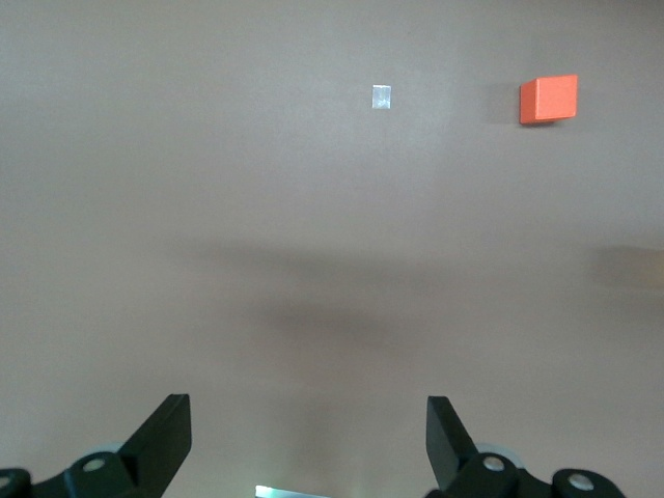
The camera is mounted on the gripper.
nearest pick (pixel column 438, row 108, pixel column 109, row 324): Pixel column 438, row 108
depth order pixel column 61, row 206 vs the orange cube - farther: Pixel column 61, row 206
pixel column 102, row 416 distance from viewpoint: 66.8 centimetres
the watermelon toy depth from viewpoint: Watermelon toy not visible
